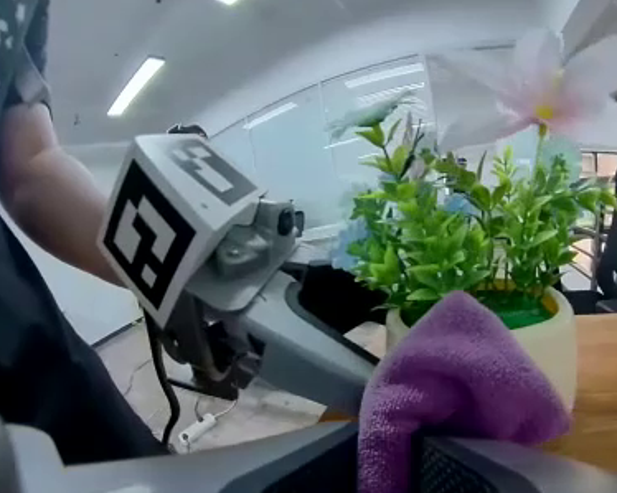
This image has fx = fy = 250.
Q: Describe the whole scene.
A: A gripper holds a purple cloth beside a potted plant with green leaves and a pale pink flower, next to a wooden surface. On the left, a person's arm is near a grey device carrying a white cube with black-and-white markers. Behind them are glass panels, ceiling lights and a pale floor with a white power strip.
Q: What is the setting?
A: An indoor room, like an office
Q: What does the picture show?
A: A gripper holds a purple cloth against a potted plant, with a person and a marker-covered cube on the left.
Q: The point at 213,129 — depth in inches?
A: Approximately 148.1 in.
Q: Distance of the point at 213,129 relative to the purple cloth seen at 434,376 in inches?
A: Roughly 171.6 in in a straight line.
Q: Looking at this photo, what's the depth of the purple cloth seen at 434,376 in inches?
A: About 3.0 in from the camera.
